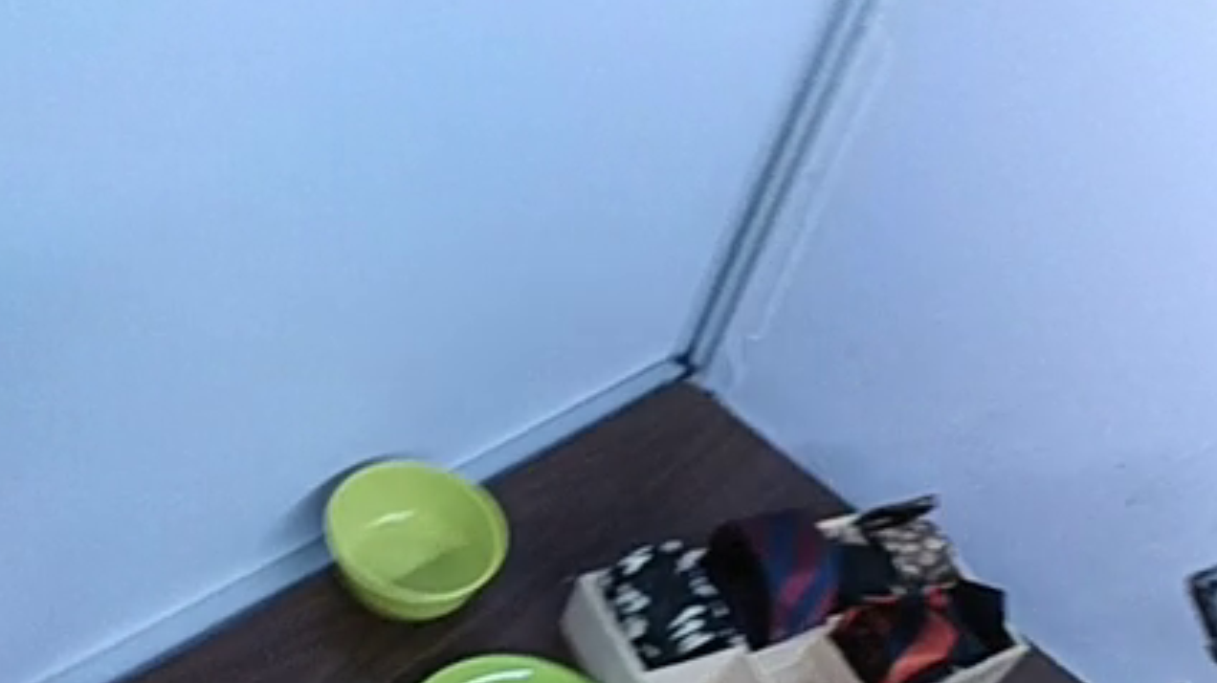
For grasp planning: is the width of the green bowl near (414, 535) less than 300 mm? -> yep
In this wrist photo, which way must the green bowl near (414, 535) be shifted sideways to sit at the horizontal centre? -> right
